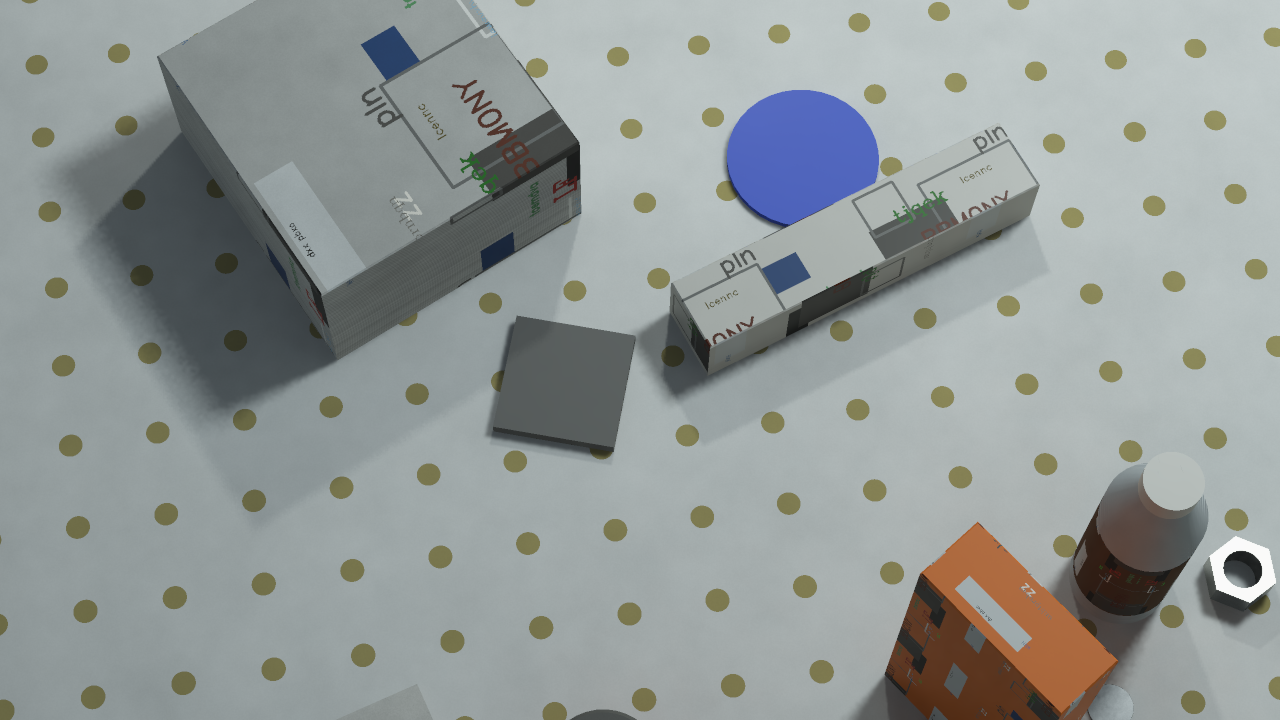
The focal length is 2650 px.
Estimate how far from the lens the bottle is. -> About 4.3 ft.
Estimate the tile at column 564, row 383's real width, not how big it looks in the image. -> Around 0.2 ft across.
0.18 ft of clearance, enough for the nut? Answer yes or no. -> yes
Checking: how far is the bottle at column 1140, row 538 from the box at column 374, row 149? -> Approximately 1.5 ft.
